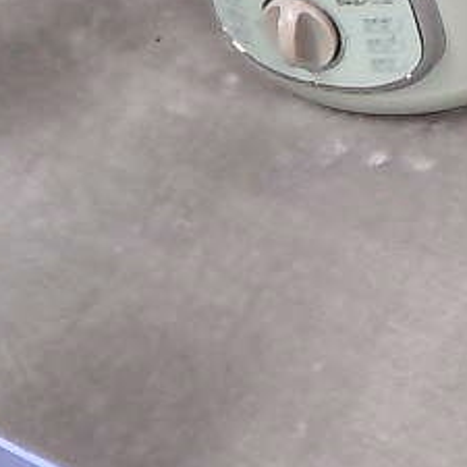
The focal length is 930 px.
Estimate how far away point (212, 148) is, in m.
0.526
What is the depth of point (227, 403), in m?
0.451
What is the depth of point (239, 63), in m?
0.551
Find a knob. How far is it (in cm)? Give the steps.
Location: (306, 38)
Edge pixels: (269, 0), (331, 61)
Span in pixels = sqrt((331 - 269)^2 + (61 - 0)^2) = 87 px
Physical span ≈ 3.9 cm
Distance = focal length * physical span / span in pixels = 930 * 3.9 / 87 = 41.7 cm
